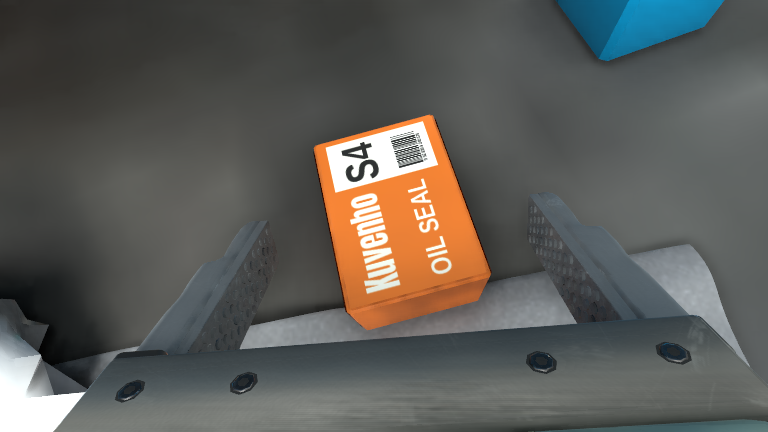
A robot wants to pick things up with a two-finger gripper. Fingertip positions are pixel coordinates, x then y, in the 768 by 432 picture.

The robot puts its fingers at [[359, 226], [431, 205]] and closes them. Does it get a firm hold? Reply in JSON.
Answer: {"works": false, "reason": "too_narrow"}

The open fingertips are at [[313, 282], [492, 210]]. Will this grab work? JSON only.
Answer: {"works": true}

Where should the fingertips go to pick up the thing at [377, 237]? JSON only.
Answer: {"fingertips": [[318, 254], [481, 210]]}

